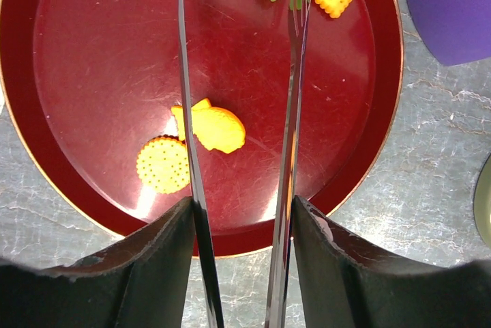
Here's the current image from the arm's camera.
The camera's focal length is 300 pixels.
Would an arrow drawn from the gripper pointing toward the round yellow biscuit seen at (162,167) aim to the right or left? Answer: Left
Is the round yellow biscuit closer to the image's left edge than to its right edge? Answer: Yes
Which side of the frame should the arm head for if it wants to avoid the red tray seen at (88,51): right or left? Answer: Right
